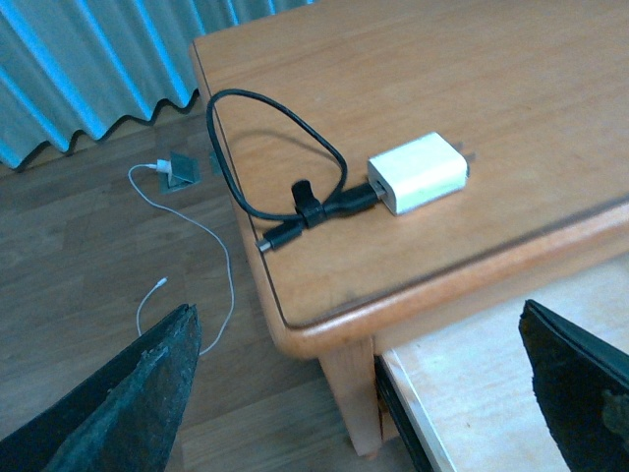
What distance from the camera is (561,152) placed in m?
0.252

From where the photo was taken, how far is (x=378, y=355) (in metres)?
0.303

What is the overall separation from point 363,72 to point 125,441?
0.352 m

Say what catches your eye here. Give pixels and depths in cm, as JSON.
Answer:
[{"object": "charger", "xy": [418, 174], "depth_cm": 22.8}, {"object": "bench", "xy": [442, 80], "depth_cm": 32.7}]

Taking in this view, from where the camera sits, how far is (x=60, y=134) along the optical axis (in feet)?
4.098

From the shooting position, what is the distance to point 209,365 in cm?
76.1

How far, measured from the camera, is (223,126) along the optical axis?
0.332m

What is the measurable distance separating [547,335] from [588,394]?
14 millimetres

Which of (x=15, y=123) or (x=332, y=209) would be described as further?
(x=15, y=123)

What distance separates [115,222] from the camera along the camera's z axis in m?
1.046

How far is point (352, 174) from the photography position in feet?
0.879

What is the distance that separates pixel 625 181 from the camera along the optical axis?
23.1 centimetres

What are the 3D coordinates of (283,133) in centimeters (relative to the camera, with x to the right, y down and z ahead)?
(-2.4, -8.6, 31.2)

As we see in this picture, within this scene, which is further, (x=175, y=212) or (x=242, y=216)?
(x=175, y=212)

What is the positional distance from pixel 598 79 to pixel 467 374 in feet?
0.882

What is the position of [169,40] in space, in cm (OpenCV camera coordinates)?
(-44.0, -60.9, 118.2)

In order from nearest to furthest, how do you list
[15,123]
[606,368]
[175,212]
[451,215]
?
[606,368] → [451,215] → [175,212] → [15,123]

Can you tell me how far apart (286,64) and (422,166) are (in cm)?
22.4
